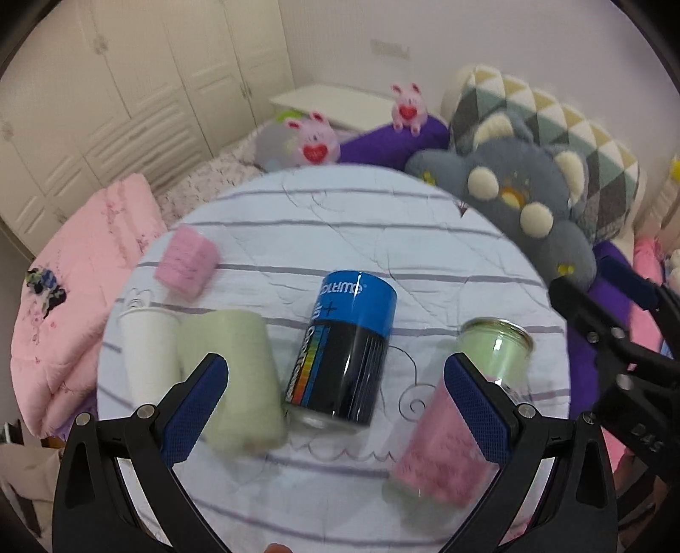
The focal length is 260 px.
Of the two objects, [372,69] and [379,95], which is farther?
[379,95]

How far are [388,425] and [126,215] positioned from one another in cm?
110.9

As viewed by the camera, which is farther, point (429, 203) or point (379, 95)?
point (379, 95)

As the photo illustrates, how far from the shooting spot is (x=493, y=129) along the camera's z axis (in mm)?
548

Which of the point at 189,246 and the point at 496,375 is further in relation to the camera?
the point at 189,246

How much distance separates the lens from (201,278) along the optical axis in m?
0.255

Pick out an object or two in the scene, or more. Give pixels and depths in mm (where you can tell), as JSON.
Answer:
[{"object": "pale green rolled towel", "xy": [233, 376]}, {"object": "striped cloth", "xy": [340, 221], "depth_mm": 304}, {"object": "white paper cup", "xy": [149, 357], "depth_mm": 178}]

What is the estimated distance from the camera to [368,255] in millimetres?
274

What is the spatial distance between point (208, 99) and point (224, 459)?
1907mm

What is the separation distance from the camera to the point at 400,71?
925 millimetres

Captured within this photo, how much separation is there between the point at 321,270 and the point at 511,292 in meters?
0.205

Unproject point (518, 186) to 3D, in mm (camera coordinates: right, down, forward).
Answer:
(479, -242, 525)

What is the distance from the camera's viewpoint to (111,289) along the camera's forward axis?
0.535m

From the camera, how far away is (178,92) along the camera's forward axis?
1.113 meters

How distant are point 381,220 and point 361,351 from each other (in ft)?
0.590

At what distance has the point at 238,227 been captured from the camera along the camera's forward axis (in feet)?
1.045

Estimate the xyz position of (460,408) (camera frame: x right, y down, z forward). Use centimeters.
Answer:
(5.2, 5.3, 9.0)

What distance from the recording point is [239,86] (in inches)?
53.56
